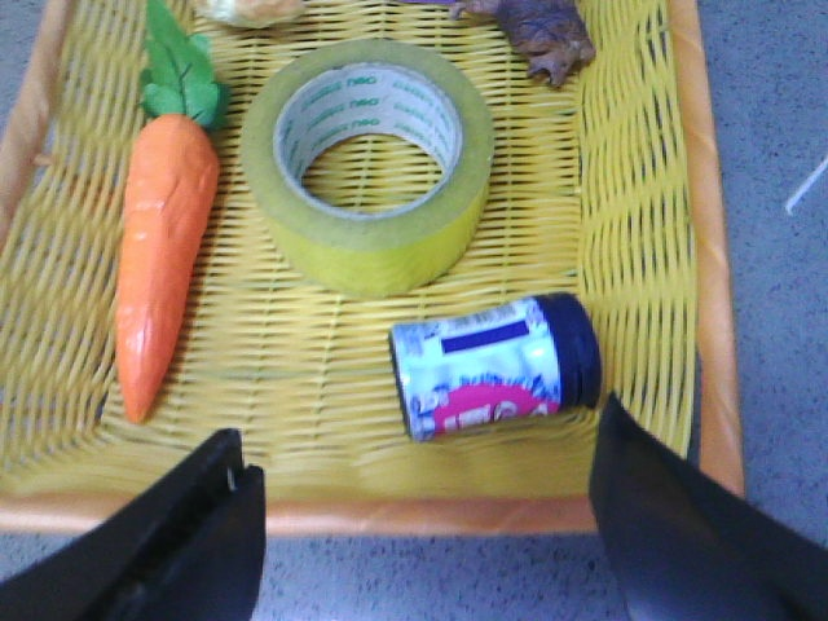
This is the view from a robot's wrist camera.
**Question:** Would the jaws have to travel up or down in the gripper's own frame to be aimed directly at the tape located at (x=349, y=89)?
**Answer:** up

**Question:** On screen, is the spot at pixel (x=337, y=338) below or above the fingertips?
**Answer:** above

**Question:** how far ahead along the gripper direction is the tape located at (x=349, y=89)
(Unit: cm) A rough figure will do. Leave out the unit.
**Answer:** 22

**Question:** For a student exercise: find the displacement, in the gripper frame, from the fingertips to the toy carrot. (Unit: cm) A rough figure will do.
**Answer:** left 11, then up 2, then forward 20

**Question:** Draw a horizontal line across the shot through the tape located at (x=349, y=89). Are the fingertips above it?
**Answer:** no

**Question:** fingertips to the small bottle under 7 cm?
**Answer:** no

